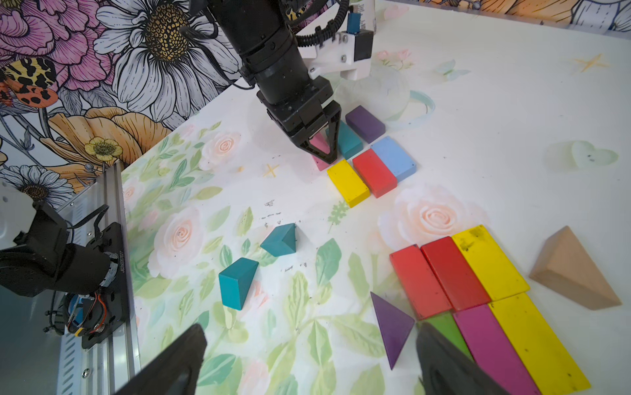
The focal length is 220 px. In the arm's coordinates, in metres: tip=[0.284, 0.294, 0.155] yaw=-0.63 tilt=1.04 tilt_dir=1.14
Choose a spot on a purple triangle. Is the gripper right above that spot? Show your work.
Purple triangle: at (393, 325)
Where the gripper would land: (359, 343)
Gap right in the image ≈ 0.033 m
Gap up in the image ≈ 0.012 m
Image right, in the arm's axes = (cos(yaw), sin(yaw)) = (cos(-0.63), sin(-0.63)) = (0.808, -0.589)
Image up, in the arm's axes = (-sin(yaw), cos(yaw)) = (0.589, 0.808)
Move = gap right * image right + gap up * image up = 0.033 * (0.808, -0.589) + 0.012 * (0.589, 0.808) = (0.034, -0.010) m
Goal = tip + move = (0.284, 0.294) + (0.034, -0.010) = (0.318, 0.284) m
Length of the move = sqrt(0.034^2 + (-0.010)^2) = 0.035 m
Lined up (within 0.02 m)? 0.035 >= 0.02, so no
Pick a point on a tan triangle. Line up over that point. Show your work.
Tan triangle: at (571, 274)
Where the gripper would land: (359, 343)
Gap right in the image ≈ 0.165 m
Gap up in the image ≈ 0.041 m
Image right, in the arm's axes = (cos(yaw), sin(yaw)) = (cos(-0.63), sin(-0.63)) = (0.808, -0.589)
Image up, in the arm's axes = (-sin(yaw), cos(yaw)) = (0.589, 0.808)
Move = gap right * image right + gap up * image up = 0.165 * (0.808, -0.589) + 0.041 * (0.589, 0.808) = (0.157, -0.064) m
Goal = tip + move = (0.284, 0.294) + (0.157, -0.064) = (0.441, 0.230) m
Length of the move = sqrt(0.157^2 + (-0.064)^2) = 0.170 m
Lined up already (within 0.02 m)? 0.170 >= 0.02, so no
